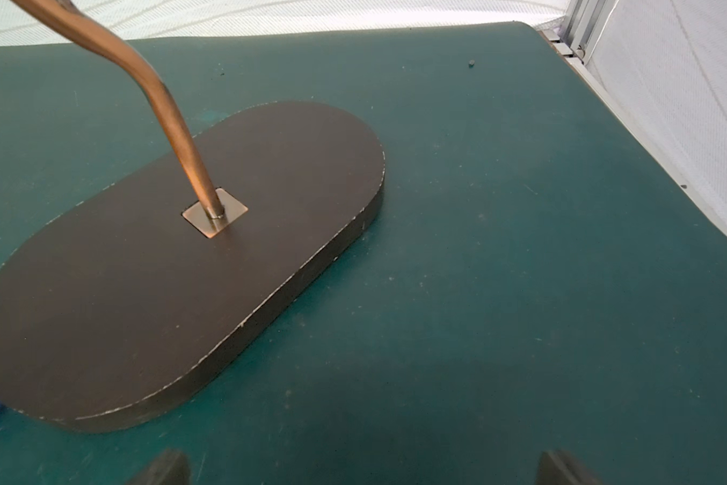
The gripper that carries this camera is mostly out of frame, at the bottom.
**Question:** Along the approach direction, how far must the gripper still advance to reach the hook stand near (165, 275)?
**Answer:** 92 millimetres

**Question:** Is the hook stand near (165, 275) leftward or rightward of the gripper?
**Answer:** Left

